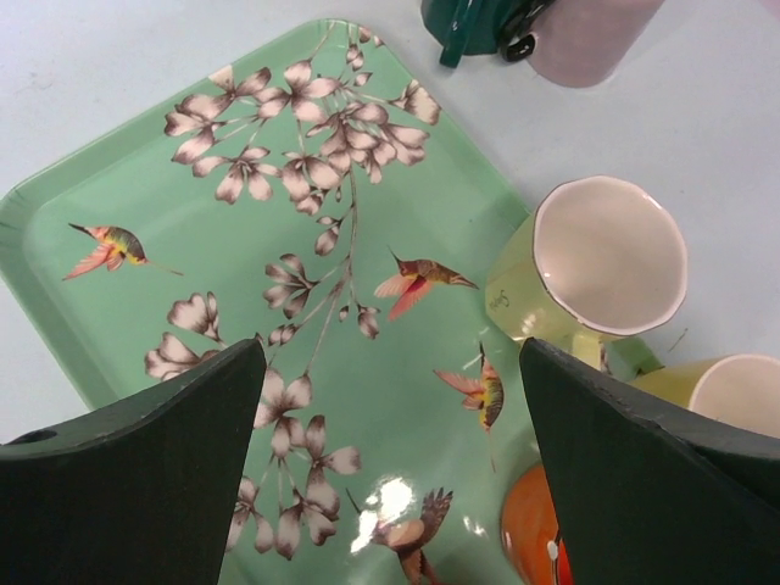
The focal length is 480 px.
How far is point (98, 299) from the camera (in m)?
0.309
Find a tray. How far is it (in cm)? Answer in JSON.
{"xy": [272, 201], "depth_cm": 33.7}
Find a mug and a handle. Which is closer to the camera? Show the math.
Mug: pixel (591, 273), depth ≈ 31.0 cm
Handle: pixel (458, 43), depth ≈ 34.3 cm
Depths: 31.0 < 34.3
Closer: mug
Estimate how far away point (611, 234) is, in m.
0.277
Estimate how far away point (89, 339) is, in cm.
30.3
